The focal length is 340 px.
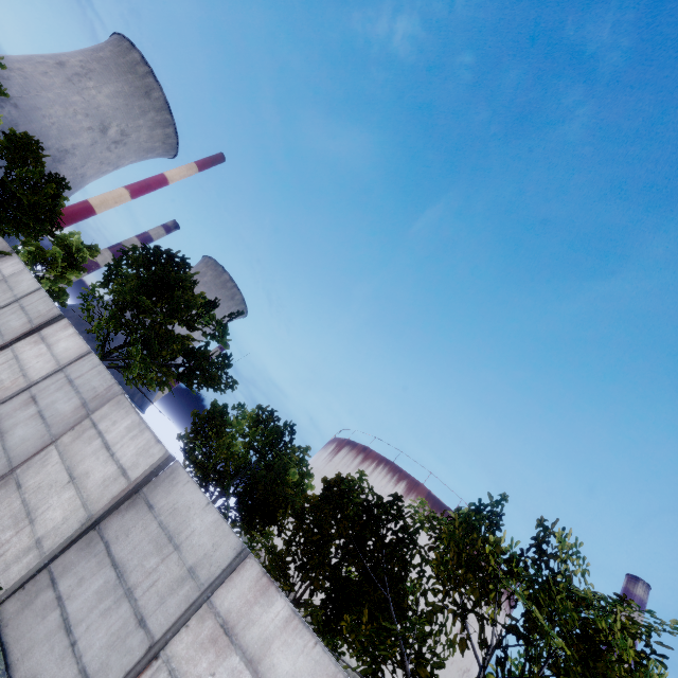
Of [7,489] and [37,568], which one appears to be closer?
[37,568]

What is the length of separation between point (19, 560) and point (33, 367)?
643 cm

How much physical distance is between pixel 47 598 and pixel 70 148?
8775 cm

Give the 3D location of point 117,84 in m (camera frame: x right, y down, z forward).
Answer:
(-45.38, -52.09, 69.31)

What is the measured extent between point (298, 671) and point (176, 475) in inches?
174

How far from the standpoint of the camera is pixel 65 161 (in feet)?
220

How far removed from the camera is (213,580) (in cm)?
614

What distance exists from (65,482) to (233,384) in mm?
9766

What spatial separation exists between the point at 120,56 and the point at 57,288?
8063 cm

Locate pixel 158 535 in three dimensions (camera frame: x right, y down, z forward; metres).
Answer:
(-3.62, 3.94, 6.79)

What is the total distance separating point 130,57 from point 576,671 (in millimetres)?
102599

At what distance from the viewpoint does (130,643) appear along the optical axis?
5.63m

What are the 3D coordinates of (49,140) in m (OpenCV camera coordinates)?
(-54.25, -37.19, 63.47)

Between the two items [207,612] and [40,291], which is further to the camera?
[40,291]

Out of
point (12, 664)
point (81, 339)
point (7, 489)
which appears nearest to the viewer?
point (12, 664)

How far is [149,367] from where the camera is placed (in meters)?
14.5

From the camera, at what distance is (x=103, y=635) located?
5.75m

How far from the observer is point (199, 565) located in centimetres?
633

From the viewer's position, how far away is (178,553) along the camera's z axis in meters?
6.52

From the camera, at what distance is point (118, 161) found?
76.7 metres

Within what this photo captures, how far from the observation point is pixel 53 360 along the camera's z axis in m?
11.0

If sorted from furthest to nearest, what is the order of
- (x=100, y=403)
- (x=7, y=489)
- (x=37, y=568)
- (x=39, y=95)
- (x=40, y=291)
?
(x=39, y=95)
(x=40, y=291)
(x=100, y=403)
(x=7, y=489)
(x=37, y=568)

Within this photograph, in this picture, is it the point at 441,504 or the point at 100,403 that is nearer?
the point at 100,403
